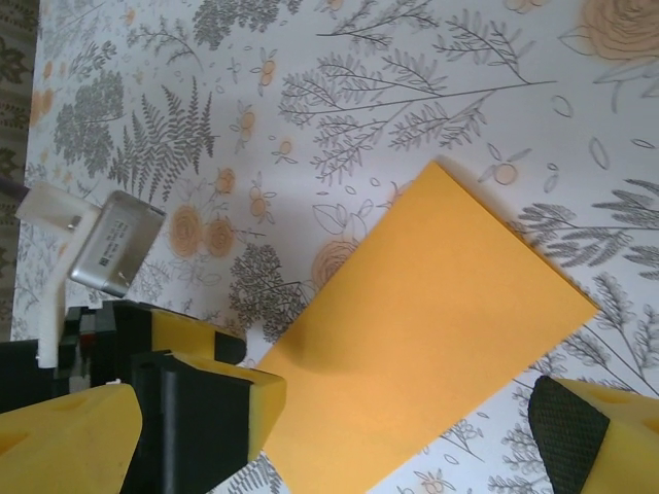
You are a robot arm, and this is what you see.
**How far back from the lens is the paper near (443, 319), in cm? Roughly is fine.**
It's 19 cm away.

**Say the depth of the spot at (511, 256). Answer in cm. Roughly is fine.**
Roughly 17 cm.

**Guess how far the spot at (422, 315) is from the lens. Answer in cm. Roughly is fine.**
Approximately 19 cm.

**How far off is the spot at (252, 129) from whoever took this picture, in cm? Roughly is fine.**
Its depth is about 27 cm.

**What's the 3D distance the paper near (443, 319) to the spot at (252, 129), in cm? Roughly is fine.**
approx 17 cm

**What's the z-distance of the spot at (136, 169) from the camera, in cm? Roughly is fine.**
Roughly 35 cm from the viewpoint.

